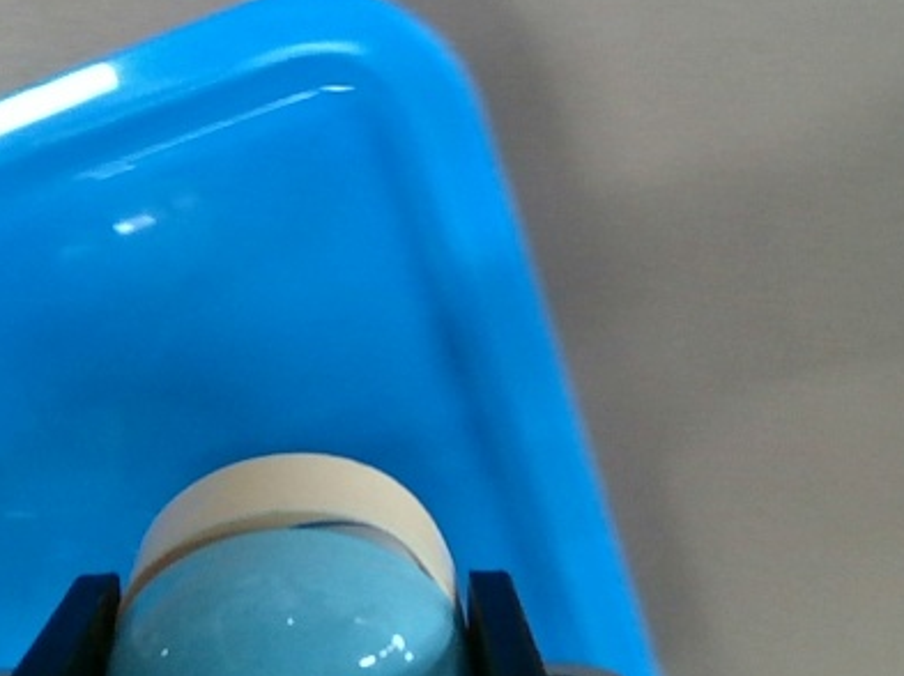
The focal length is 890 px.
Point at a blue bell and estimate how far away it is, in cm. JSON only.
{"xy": [288, 672], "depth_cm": 11.8}
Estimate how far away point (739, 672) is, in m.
0.263
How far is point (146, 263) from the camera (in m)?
0.241
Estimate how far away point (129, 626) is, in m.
0.129
